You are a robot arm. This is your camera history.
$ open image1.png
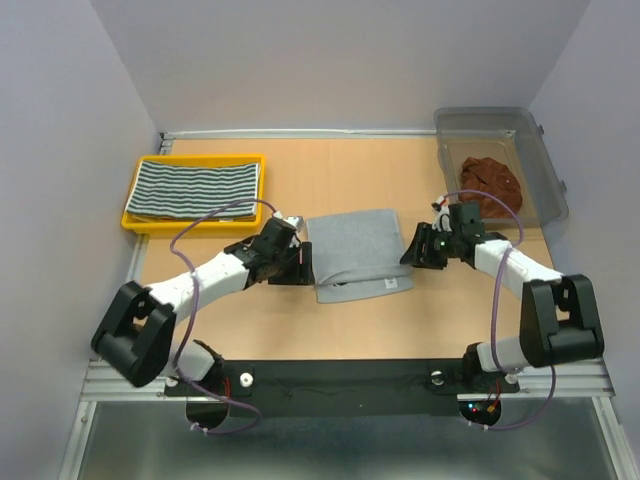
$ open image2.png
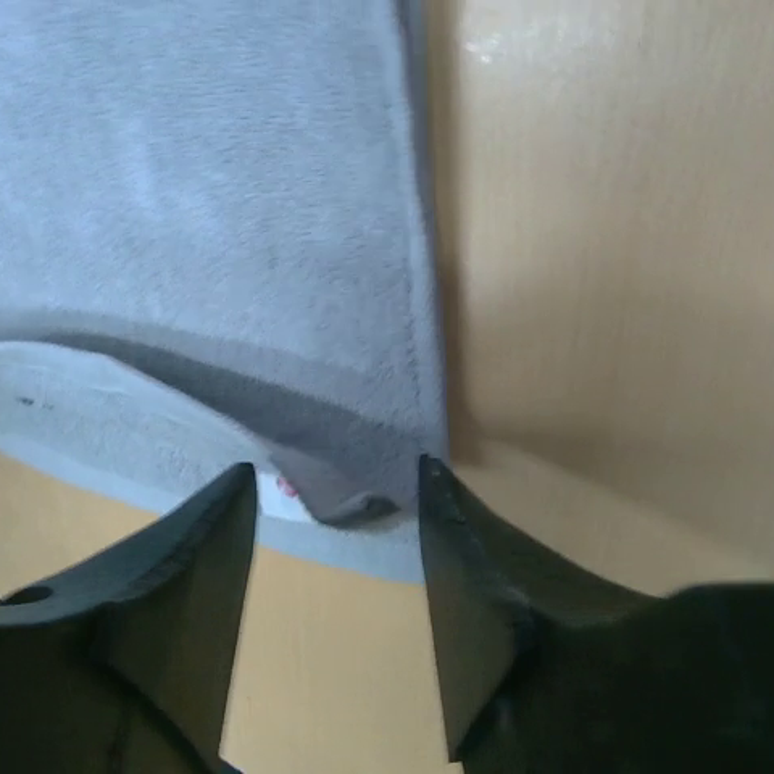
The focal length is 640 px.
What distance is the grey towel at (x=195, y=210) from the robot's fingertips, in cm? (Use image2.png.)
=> Looks like 8.5 centimetres.
